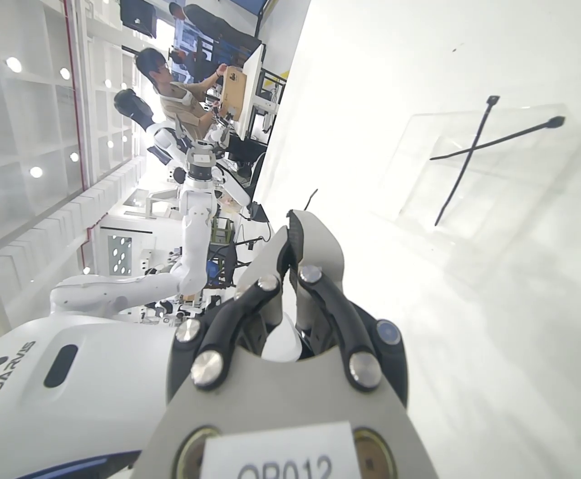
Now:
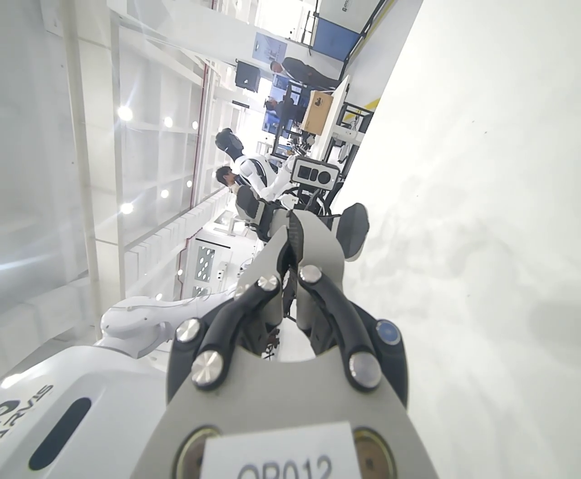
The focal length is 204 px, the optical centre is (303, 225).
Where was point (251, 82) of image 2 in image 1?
[144, 23]
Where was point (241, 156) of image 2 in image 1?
[152, 124]
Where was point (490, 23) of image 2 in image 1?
[338, 60]
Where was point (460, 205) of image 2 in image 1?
[325, 169]
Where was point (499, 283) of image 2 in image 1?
[335, 204]
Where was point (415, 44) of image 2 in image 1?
[307, 50]
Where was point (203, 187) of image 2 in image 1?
[97, 161]
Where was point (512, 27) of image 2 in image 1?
[344, 70]
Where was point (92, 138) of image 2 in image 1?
out of view
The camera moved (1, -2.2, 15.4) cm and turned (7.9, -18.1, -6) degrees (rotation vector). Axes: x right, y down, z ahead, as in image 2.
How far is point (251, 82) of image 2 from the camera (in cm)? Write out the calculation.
Match in image 1: (144, 23)
Lens distortion: small
Without the rotation = (144, 23) rotated by (-7.9, 18.1, 6) degrees = (254, 86)
Parallax in y = 86 - 82 = 4 px, too small to triangulate
Estimated depth ~ 386.2 cm
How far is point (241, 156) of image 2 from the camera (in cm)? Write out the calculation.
Match in image 1: (152, 124)
Lens distortion: small
Without the rotation = (152, 124) rotated by (-7.9, 18.1, 6) degrees = (247, 159)
Parallax in x = 247 - 241 = 6 px, too small to triangulate
Estimated depth ~ 157.0 cm
